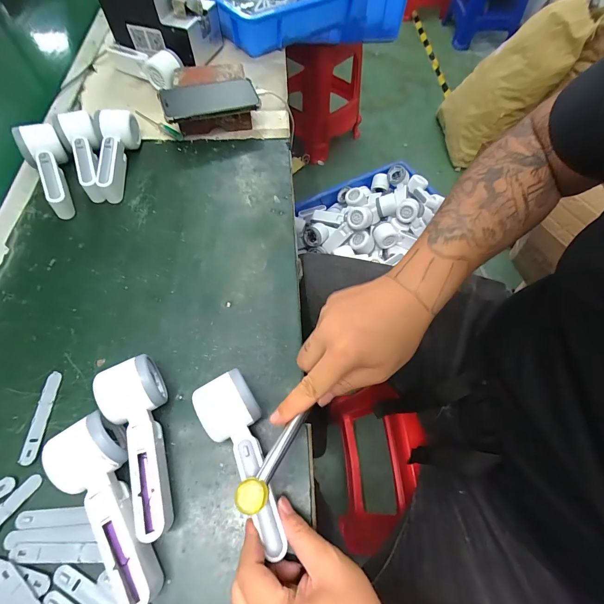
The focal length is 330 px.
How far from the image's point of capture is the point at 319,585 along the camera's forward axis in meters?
0.246

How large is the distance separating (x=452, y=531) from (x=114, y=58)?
0.960m

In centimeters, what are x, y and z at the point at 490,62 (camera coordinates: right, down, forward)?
(81.0, -103.0, 140.3)

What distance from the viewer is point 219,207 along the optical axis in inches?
19.87

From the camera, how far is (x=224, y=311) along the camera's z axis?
425 millimetres

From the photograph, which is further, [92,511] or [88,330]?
[88,330]

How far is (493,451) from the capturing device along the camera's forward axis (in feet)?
1.118

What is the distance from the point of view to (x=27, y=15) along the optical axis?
51.64 inches

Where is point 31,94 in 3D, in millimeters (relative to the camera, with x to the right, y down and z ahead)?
(-1262, -966, 1519)

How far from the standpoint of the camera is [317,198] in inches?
40.41

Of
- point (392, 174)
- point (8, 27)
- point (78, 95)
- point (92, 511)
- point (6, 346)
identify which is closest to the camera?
point (92, 511)

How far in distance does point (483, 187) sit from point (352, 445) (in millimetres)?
714

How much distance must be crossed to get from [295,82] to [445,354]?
1550 millimetres

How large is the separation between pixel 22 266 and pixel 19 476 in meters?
0.267

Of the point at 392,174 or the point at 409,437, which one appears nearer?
the point at 409,437

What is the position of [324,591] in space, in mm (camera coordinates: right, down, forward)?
(16, 215, 242)

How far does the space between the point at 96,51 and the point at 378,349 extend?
863 millimetres

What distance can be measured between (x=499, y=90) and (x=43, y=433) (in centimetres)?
179.9

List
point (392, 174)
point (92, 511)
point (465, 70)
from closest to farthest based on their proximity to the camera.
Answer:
point (92, 511) < point (392, 174) < point (465, 70)

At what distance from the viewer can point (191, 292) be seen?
1.432 ft

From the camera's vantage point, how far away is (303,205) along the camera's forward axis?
1.017 meters

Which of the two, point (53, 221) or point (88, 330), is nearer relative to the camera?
point (88, 330)

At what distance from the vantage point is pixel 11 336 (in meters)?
0.397
